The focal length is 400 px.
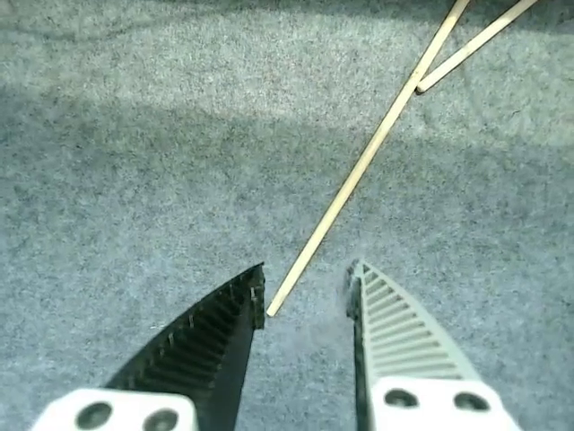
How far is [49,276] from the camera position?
20.3cm

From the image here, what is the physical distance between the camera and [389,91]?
0.678 feet

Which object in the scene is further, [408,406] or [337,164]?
[337,164]

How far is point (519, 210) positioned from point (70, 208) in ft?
0.751

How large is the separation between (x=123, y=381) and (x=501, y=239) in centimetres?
19.6

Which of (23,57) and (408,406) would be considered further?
(23,57)

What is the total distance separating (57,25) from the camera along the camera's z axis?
199 mm

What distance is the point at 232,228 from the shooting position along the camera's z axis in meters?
0.205

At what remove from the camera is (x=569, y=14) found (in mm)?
210

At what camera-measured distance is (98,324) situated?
203mm

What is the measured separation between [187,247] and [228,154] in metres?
0.051

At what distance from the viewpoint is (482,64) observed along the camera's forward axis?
20.9cm

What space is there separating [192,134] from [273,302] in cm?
9.4

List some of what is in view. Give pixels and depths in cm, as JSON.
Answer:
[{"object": "long pale wooden chopstick", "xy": [359, 171], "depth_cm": 20.4}]

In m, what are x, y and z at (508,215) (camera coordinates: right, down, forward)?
(0.115, 0.000, 0.211)

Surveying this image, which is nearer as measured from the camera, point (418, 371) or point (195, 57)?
point (418, 371)

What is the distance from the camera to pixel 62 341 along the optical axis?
20.3 centimetres

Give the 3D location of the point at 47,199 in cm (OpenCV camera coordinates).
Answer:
(-11.9, -0.8, 20.2)
